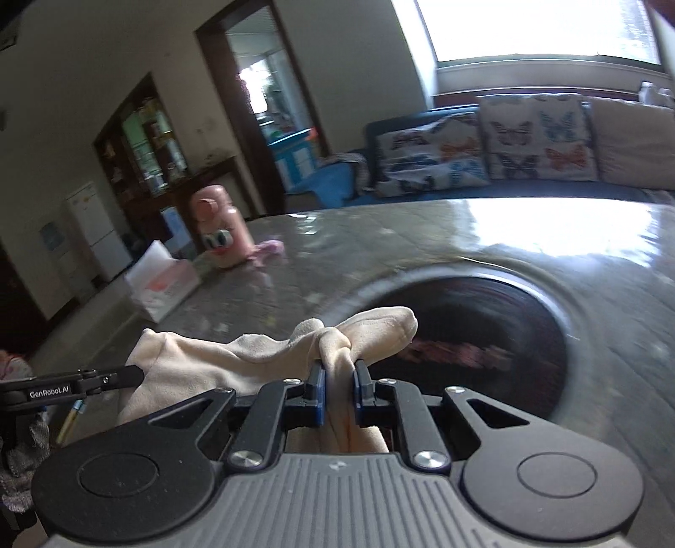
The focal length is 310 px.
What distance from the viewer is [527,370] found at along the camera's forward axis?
8.40 inches

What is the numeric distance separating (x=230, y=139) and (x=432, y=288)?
2743 millimetres

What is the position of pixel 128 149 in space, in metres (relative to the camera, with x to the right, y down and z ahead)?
(-3.074, -2.088, 3.500)

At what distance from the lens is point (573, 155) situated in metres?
1.137

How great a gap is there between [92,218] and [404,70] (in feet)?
14.166

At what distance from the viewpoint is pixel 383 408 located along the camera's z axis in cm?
9.1

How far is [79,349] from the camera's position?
95.61 inches

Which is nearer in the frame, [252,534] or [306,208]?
[252,534]

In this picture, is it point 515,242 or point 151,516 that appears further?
point 515,242

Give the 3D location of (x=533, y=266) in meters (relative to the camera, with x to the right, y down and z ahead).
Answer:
(0.222, -0.028, 0.305)

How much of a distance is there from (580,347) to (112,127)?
5191 mm

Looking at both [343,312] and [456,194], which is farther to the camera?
[456,194]

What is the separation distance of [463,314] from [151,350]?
0.293 m

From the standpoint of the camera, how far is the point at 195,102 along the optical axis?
2.343 metres

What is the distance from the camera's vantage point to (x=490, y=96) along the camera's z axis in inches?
50.70

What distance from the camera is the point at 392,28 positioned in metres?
1.384

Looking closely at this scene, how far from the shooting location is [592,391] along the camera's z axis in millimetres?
168
